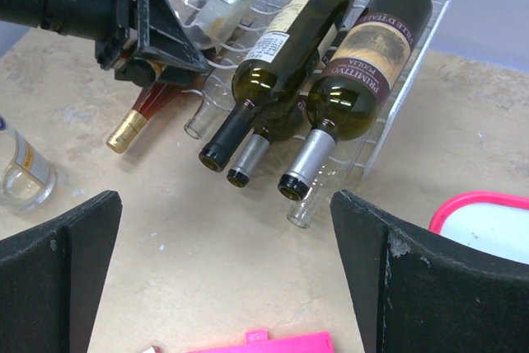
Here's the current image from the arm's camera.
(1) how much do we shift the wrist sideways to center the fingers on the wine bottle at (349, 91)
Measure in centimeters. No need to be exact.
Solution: right by 12 centimeters
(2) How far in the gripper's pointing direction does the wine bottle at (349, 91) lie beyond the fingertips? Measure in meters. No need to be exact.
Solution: 0.19 meters
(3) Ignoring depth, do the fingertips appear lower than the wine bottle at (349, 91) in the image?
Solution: yes
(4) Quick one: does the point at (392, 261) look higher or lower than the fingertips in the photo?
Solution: lower
